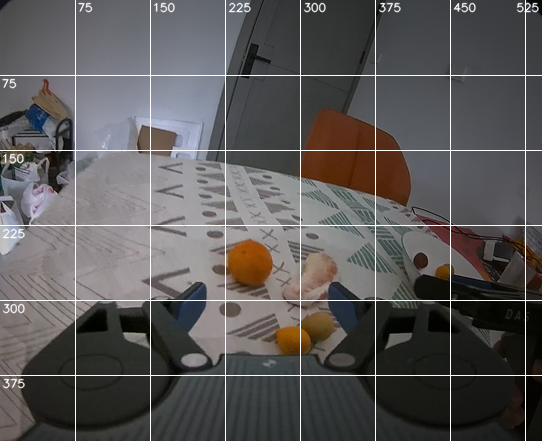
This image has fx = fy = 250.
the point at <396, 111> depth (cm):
121.8
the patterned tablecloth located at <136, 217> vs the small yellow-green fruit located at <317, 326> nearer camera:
small yellow-green fruit
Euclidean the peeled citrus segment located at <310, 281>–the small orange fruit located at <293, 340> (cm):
8.2
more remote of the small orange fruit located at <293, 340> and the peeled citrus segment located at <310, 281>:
peeled citrus segment
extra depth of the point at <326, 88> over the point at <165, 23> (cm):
49.2
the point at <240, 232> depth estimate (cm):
29.3
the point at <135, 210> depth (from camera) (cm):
27.6
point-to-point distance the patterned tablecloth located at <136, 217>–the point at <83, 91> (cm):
161.5
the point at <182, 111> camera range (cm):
143.1
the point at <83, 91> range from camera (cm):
112.7
